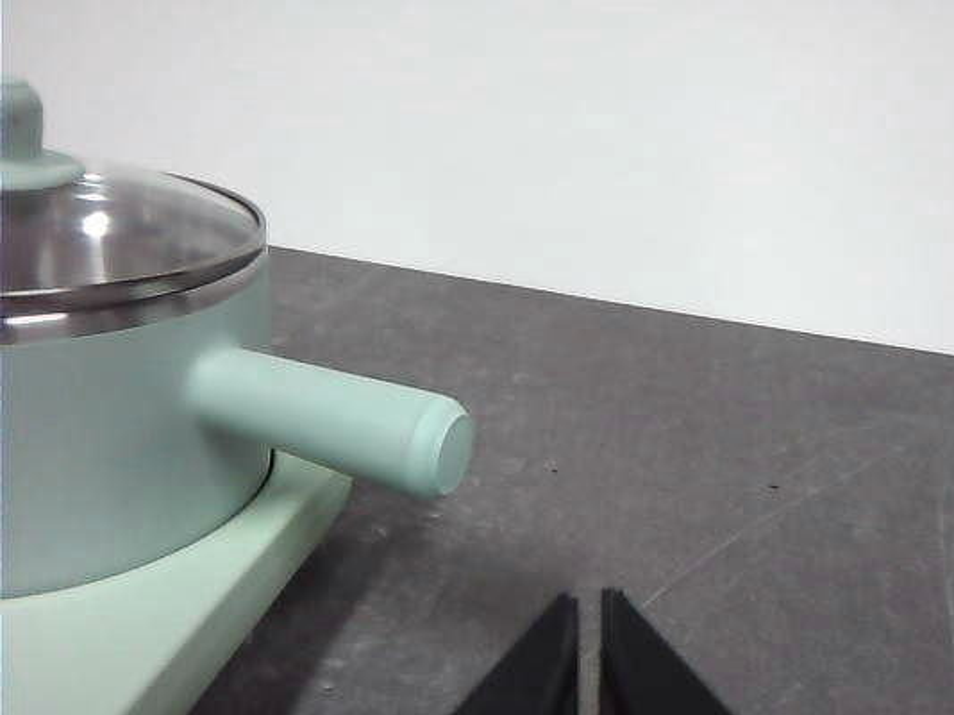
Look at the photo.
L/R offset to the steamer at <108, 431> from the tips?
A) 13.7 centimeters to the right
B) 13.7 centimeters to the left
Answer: B
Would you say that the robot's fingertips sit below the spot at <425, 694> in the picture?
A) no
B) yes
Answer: A
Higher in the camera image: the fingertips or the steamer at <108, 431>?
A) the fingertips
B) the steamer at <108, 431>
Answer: B
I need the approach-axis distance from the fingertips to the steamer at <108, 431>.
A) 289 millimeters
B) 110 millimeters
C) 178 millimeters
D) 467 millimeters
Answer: B
